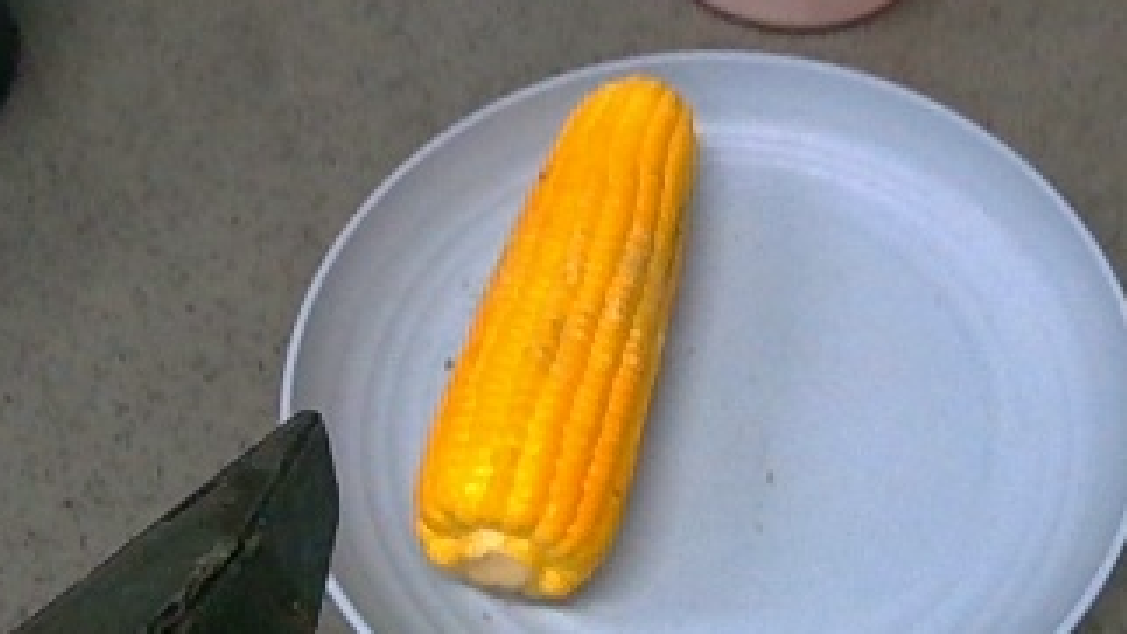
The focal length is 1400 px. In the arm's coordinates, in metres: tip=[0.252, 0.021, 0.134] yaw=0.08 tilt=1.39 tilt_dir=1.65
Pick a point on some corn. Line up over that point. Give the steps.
Corn: pixel (565, 320)
Going straight down, the gripper lands: below the image
Offset right in the image: about -0.053 m
Offset up in the image: about 0.173 m
Image right, in the arm's axes = (cos(yaw), sin(yaw)) = (cos(0.08), sin(0.08)) = (0.997, 0.080)
Image up, in the arm's axes = (-sin(yaw), cos(yaw)) = (-0.080, 0.997)
Move = offset right * image right + offset up * image up = -0.053 * (0.997, 0.080) + 0.173 * (-0.080, 0.997) = (-0.067, 0.168) m
Goal = tip + move = (0.252, 0.021) + (-0.067, 0.168) = (0.185, 0.189) m
Length of the move = sqrt((-0.067)^2 + 0.168^2) = 0.181 m
Lined up to begin with (within 0.02 m)? 0.181 >= 0.02, so no
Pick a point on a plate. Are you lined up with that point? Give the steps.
Plate: pixel (834, 436)
Going straight down, the gripper lands: below the image
Offset right in the image: about 0.016 m
Offset up in the image: about 0.175 m
Image right, in the arm's axes = (cos(yaw), sin(yaw)) = (cos(0.08), sin(0.08)) = (0.997, 0.080)
Image up, in the arm's axes = (-sin(yaw), cos(yaw)) = (-0.080, 0.997)
Move = offset right * image right + offset up * image up = 0.016 * (0.997, 0.080) + 0.175 * (-0.080, 0.997) = (0.002, 0.176) m
Goal = tip + move = (0.252, 0.021) + (0.002, 0.176) = (0.254, 0.197) m
Length of the move = sqrt(0.002^2 + 0.176^2) = 0.176 m
Lined up (within 0.02 m)? 0.176 >= 0.02, so no
